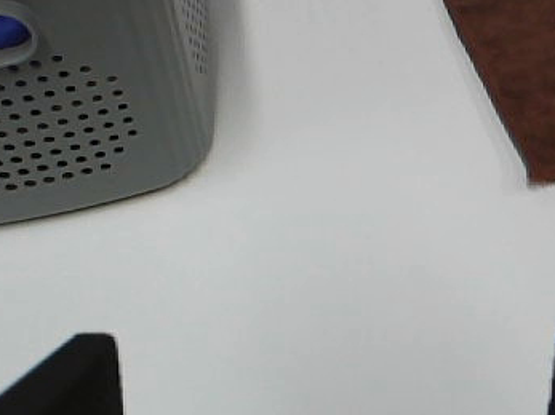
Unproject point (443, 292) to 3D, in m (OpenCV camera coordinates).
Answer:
(0.088, 0.045, 0.414)

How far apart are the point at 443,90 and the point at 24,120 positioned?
25.9 centimetres

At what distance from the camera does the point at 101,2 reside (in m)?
0.36

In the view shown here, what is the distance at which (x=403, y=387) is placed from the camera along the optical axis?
384 mm

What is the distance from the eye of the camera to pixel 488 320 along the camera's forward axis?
0.40 meters

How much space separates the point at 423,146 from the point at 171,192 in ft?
0.51

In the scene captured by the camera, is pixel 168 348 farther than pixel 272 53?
No

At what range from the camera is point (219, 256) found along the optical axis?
44.6 cm

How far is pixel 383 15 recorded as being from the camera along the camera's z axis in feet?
1.85

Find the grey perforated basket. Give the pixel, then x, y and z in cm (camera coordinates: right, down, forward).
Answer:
(16, 104), at (-12.7, -5.1, 39.8)

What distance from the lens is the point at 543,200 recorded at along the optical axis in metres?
0.45

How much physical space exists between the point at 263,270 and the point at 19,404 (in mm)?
341

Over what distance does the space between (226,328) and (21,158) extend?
0.462 feet

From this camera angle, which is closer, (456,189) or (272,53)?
(456,189)

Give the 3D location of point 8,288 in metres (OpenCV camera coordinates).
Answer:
(-0.147, 0.044, 0.449)

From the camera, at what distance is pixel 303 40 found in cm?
55.6

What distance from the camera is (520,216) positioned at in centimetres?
43.9

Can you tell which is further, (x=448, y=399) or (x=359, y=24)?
(x=359, y=24)
